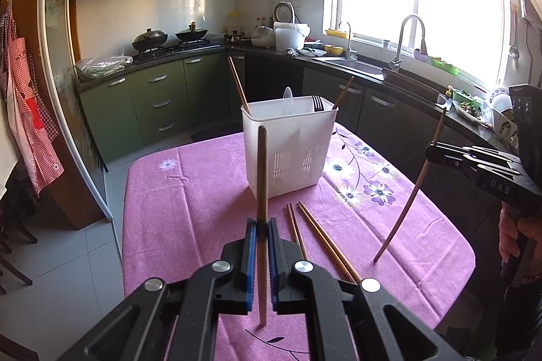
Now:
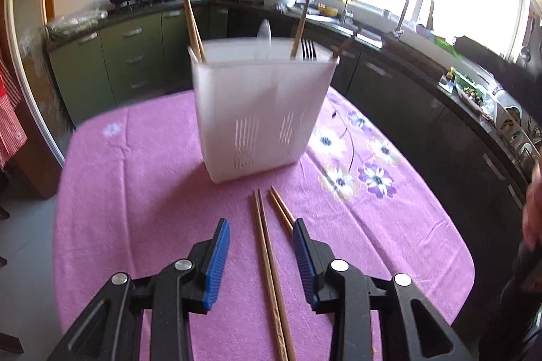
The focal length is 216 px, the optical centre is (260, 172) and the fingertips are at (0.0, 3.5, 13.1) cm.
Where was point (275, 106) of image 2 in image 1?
[299, 145]
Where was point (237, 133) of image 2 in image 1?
[275, 165]
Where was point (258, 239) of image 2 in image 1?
[293, 236]
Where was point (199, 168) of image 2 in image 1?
[245, 191]
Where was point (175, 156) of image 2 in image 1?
[226, 183]
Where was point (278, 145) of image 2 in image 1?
[302, 173]
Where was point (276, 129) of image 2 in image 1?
[300, 161]
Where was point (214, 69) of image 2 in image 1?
[258, 122]
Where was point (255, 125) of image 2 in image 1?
[286, 159]
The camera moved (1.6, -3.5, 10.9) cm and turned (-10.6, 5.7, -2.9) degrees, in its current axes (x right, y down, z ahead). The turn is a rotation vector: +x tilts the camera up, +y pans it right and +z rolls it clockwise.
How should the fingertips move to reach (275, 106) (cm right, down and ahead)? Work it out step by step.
Match in image 1: (299, 145)
Lens distortion: small
Without the rotation = (299, 145) rotated by (10.6, -5.7, 2.9) degrees = (281, 105)
Disparity in x = 281 − 275 = 6 px, too small to triangulate
Depth by eye ≈ 20.5 cm
Right of the camera ≈ 1.4 cm
Down from the camera ≈ -6.5 cm
Offset = (right, down, depth) − fingertips = (1.4, -6.5, 20.5) − (0.0, 3.5, 13.1) = (1.4, -10.0, 7.4) cm
Would closing now pinch that exact spot? no
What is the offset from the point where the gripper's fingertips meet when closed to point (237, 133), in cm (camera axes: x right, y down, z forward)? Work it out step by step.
Match in image 1: (275, 165)
Lens distortion: small
Without the rotation = (275, 165) rotated by (10.6, -5.7, 2.9) degrees = (255, 125)
Disparity in x = 255 − 237 = 18 px
Pixels from centre = 255 − 260 = -5 px
Depth = (focal length × move right − pixels from centre × move ahead) / disparity = (216 × 1.6 − (-5) × 10.9) / 18 = (345.6 − (-54.5)) / 18 = 400.1 / 18 = 22.2 cm
Right of the camera = (x − centre x) × depth / focal length = (237 − 260) × 22.2 / 216 = -2.4 cm
Down from the camera = (y − centre y) × depth / focal length = (133 − 172) × 22.2 / 216 = -4.0 cm
Offset = (right, down, depth) − fingertips = (-2.4, -4.0, 22.2) − (0.0, 3.5, 13.1) = (-2.4, -7.5, 9.1) cm
Would closing now pinch that exact spot? no
